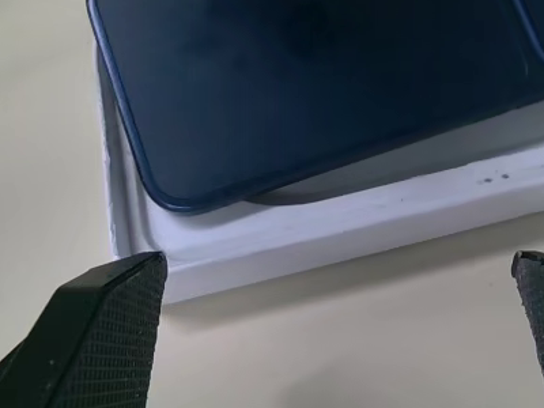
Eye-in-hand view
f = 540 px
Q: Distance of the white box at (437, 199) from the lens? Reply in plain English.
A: The z-distance from the camera to the white box at (437, 199) is 6.0 inches.
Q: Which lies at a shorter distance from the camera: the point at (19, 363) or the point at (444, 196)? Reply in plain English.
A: Of the point at (444, 196) and the point at (19, 363), the one nearer the lens is the point at (19, 363).
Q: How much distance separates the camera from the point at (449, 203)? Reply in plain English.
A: By my estimate, the point at (449, 203) is 5.9 inches from the camera.
